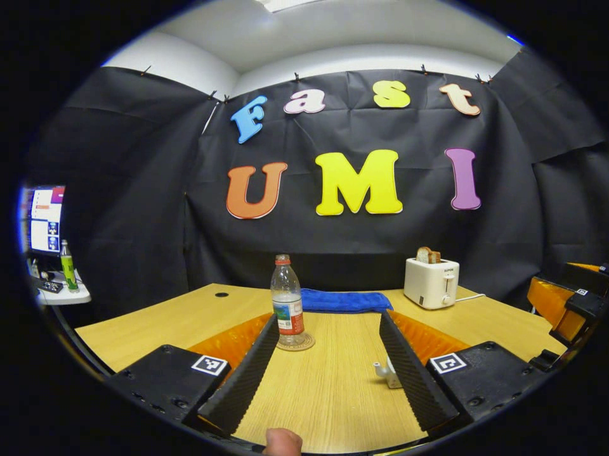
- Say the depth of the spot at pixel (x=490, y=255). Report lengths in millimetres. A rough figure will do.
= 546
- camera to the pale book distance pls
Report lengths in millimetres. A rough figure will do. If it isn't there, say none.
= none
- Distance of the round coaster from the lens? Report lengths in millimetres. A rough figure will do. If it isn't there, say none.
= 348
